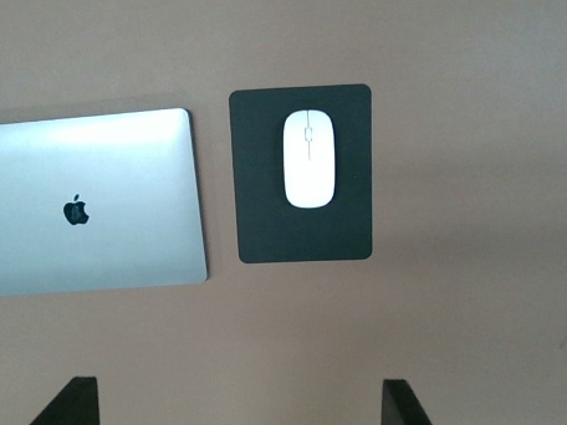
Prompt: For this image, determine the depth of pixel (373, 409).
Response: ~0.638 m.

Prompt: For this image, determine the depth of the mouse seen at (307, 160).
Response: ~0.566 m.

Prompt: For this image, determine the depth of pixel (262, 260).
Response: ~0.599 m.

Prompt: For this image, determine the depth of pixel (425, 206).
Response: ~0.586 m.

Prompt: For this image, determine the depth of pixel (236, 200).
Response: ~0.584 m.

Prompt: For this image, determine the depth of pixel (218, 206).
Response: ~0.585 m.

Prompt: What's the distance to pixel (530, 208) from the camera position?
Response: ~0.586 m.

